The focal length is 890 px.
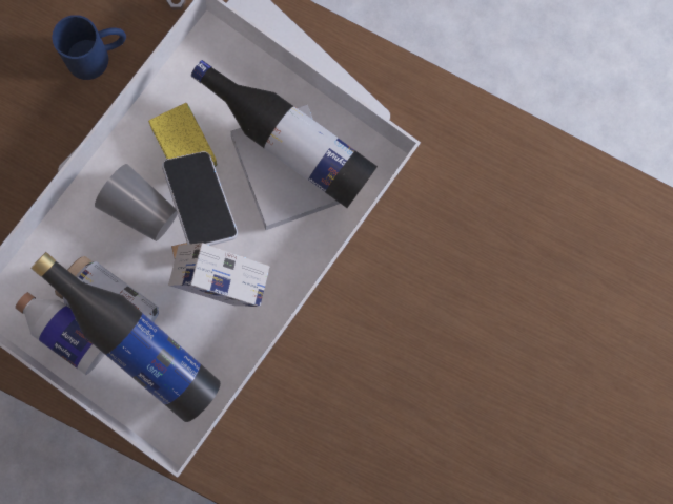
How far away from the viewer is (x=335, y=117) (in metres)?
1.40

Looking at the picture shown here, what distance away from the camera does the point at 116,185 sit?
127.4cm

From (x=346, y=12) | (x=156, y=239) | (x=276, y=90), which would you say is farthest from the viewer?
(x=346, y=12)

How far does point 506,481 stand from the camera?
1360 mm

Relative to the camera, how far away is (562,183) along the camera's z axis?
142.6 centimetres

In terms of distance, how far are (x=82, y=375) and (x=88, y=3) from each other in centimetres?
58.1

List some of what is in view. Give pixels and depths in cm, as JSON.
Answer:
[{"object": "phone", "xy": [199, 200], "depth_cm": 128.5}, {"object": "bottle", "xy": [134, 342], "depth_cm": 118.2}, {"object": "cup", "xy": [136, 204], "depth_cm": 127.9}]

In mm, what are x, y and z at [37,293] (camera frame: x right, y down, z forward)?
(-451, 63, 1322)

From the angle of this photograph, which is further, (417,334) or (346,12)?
(346,12)

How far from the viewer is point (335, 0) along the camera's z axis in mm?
2067

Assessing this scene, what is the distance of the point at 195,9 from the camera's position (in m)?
1.35

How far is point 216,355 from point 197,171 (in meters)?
0.28

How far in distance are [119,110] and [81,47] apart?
0.13 meters

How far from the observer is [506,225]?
1409 mm

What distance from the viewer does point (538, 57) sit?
2097 mm

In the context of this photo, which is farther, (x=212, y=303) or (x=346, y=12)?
(x=346, y=12)

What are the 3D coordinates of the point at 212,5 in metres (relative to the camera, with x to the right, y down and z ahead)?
(-0.190, -0.380, 1.365)

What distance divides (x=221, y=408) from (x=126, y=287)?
0.760ft
